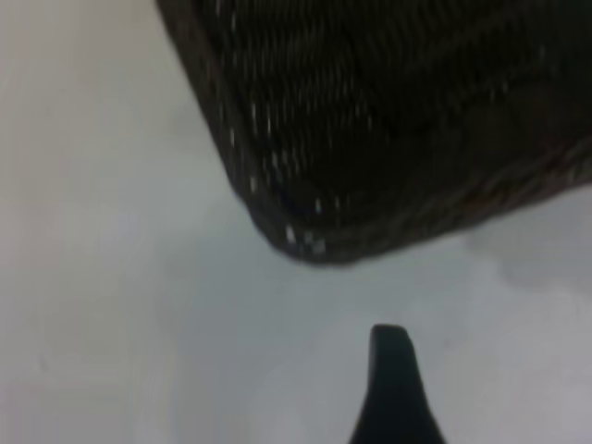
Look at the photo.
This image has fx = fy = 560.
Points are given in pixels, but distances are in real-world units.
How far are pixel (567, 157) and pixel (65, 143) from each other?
32.2cm.
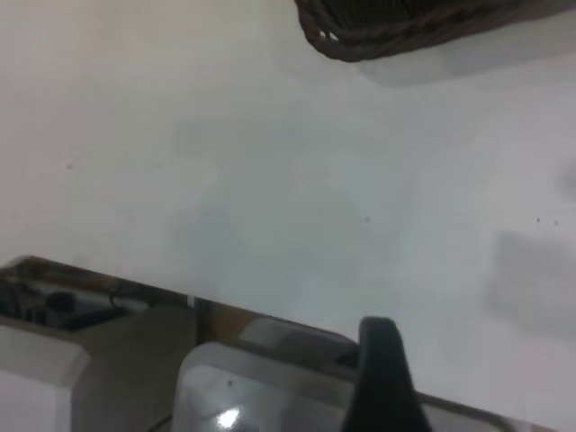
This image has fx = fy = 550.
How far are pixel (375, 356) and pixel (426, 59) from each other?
30.4cm.
